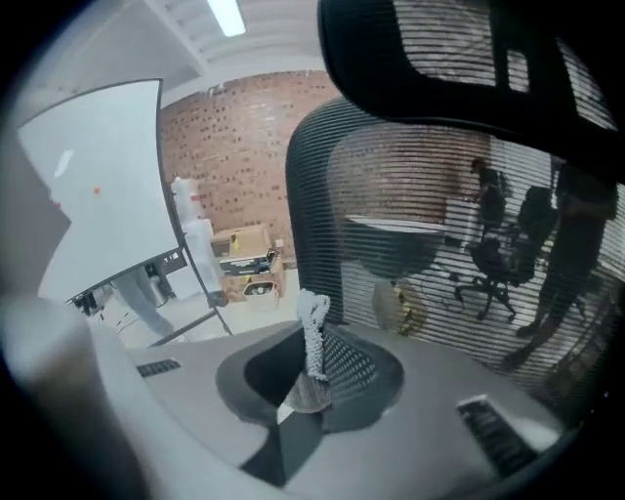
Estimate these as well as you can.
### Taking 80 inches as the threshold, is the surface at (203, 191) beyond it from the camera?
nope

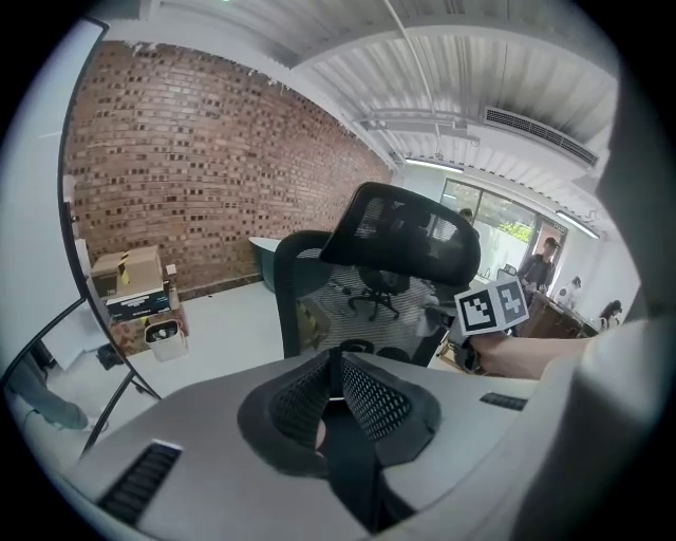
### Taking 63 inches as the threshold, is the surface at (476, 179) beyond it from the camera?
yep

